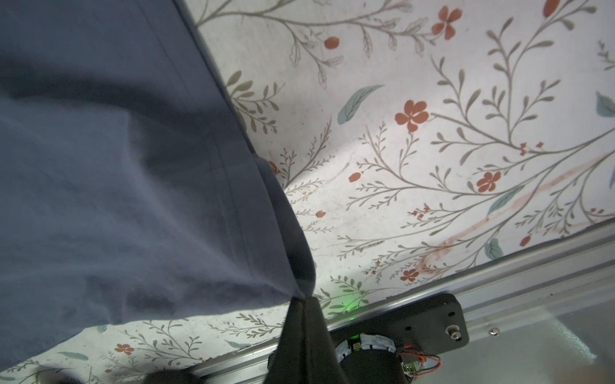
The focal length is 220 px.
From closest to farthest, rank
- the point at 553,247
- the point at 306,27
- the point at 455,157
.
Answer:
the point at 306,27 < the point at 455,157 < the point at 553,247

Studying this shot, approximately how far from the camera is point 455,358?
0.237 m

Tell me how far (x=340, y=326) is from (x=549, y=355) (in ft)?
0.796

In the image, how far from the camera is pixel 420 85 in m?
0.129

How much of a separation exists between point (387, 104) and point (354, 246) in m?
0.104

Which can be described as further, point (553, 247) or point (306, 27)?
point (553, 247)

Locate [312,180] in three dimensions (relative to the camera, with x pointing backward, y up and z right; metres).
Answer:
(-0.152, 0.004, 0.005)

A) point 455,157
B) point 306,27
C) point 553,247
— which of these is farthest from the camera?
point 553,247

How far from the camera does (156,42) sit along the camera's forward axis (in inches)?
4.60

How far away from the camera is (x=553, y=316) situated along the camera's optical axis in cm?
21.3

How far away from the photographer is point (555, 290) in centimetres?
19.8

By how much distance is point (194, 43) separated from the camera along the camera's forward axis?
11.8 cm

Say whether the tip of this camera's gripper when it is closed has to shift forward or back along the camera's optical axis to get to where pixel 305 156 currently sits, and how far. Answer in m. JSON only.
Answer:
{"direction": "forward", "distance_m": 0.051}

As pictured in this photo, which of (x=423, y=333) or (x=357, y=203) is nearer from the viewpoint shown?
(x=357, y=203)

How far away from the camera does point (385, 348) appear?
0.648ft

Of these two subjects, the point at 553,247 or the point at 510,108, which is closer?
the point at 510,108

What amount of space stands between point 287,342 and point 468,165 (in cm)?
15.6

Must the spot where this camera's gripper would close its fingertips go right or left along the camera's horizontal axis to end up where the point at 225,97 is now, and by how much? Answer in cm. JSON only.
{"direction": "left", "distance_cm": 4.7}

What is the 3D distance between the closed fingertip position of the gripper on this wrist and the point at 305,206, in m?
0.076

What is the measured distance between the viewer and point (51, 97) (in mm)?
122

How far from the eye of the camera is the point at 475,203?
0.530 feet

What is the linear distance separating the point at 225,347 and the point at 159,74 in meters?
0.243

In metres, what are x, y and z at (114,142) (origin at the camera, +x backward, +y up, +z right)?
(-0.129, 0.025, -0.115)

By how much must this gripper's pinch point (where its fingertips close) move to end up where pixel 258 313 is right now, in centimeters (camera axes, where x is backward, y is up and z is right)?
(-11.3, -6.4, -4.4)

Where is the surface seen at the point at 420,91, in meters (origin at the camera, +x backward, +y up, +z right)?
(-0.130, 0.054, 0.070)

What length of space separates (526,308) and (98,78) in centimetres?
38.1

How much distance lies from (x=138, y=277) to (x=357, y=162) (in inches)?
7.86
